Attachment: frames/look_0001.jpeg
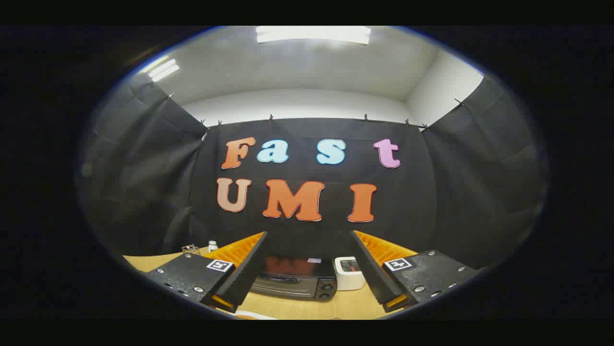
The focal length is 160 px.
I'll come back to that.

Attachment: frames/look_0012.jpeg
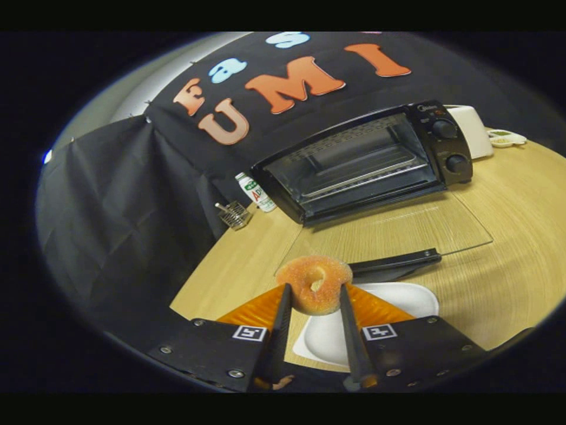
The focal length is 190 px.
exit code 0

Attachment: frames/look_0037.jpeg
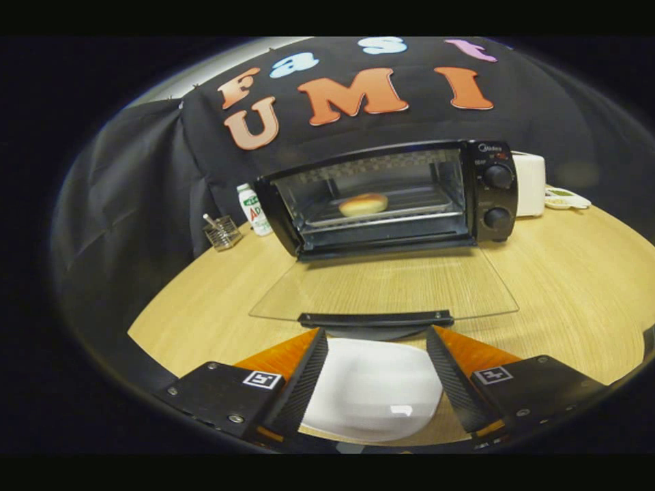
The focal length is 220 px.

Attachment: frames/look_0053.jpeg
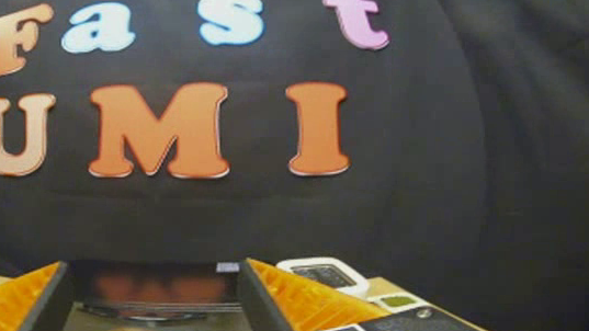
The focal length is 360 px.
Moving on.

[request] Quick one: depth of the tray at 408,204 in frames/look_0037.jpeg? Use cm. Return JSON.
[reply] {"answer_cm": 33.6}
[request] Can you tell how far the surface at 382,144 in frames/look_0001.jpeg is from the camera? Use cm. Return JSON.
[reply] {"answer_cm": 90.7}
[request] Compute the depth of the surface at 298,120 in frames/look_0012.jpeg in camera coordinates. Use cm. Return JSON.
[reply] {"answer_cm": 70.0}
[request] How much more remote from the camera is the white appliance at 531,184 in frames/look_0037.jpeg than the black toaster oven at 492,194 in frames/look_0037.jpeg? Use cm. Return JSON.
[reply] {"answer_cm": 5.4}
